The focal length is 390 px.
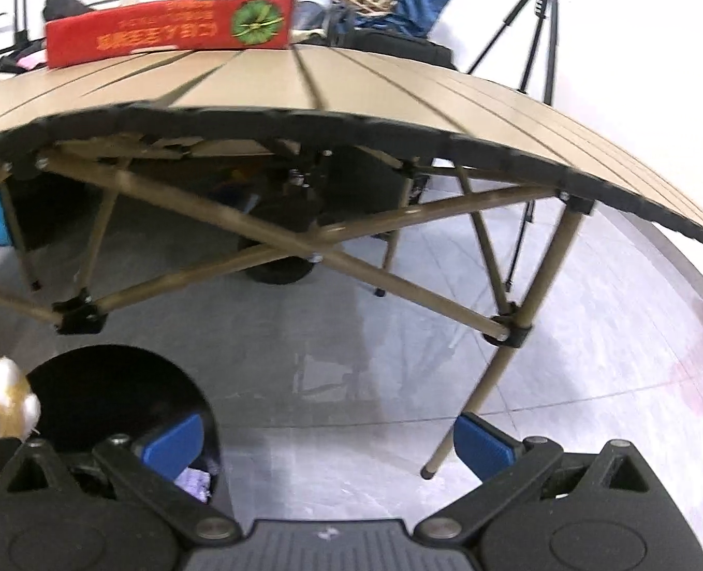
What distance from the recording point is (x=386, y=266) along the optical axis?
80.5 cm

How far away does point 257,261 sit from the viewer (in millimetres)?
272

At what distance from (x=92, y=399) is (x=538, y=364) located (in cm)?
81.8

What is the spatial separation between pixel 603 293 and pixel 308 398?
103.5 cm

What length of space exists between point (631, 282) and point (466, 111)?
4.685ft

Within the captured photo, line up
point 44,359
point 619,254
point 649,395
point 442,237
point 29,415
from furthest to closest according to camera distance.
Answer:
point 619,254, point 442,237, point 649,395, point 44,359, point 29,415

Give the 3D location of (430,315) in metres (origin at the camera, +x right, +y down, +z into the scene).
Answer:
(0.174, 0.064, 0.836)

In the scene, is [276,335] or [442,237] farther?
[442,237]

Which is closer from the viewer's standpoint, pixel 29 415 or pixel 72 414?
pixel 29 415

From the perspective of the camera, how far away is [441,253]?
1.049 m

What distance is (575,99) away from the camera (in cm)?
139.9

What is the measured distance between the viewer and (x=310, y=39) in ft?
1.897

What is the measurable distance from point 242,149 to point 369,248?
0.436m

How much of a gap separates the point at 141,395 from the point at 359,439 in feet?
1.166

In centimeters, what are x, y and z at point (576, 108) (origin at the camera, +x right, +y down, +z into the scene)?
(104.1, -84.0, 142.5)

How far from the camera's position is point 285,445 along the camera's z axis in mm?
541

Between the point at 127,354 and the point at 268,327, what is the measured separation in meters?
0.432

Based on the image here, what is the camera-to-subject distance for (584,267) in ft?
3.898

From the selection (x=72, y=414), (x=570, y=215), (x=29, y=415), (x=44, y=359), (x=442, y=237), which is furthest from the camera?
(x=442, y=237)

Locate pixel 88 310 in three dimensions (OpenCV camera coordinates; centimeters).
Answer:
(-21.8, 1.6, 26.6)

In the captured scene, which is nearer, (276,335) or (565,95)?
(276,335)

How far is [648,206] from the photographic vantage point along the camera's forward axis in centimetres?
16.6

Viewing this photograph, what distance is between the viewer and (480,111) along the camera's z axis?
21.2 cm
